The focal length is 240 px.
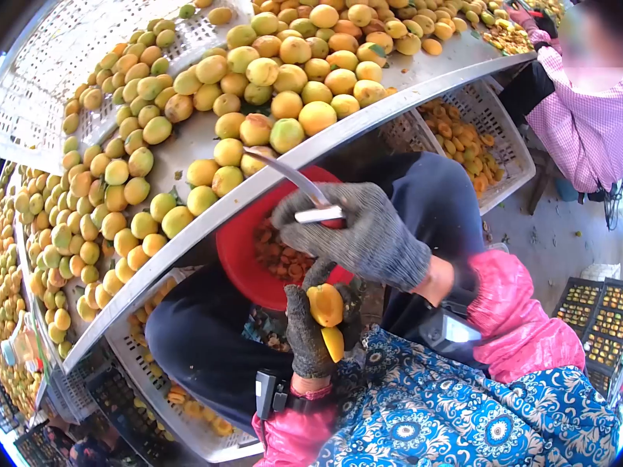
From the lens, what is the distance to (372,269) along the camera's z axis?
0.579 feet

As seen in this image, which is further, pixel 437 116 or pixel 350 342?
pixel 437 116

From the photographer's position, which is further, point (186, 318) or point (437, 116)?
point (437, 116)

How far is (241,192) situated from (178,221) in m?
0.102

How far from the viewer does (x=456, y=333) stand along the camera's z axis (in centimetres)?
17.1

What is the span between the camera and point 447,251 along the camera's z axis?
0.863 ft

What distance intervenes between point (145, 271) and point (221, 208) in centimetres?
14.8

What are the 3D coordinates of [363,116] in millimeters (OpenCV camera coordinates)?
(67, -154, 283)

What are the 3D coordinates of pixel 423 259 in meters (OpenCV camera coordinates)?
(0.095, 0.021, 0.187)

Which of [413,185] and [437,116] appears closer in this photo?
[413,185]

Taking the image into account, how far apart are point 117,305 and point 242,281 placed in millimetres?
267

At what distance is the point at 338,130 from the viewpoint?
0.923ft

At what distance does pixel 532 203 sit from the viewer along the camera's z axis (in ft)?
2.260

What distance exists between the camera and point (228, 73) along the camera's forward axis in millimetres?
295

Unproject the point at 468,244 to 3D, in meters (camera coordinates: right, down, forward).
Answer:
(0.194, 0.011, 0.251)

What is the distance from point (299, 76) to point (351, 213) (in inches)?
9.68

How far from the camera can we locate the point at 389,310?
351 mm

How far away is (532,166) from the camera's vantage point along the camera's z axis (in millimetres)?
460

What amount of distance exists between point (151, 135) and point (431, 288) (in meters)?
0.441

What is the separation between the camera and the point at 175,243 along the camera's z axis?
273 mm

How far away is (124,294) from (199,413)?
0.509m
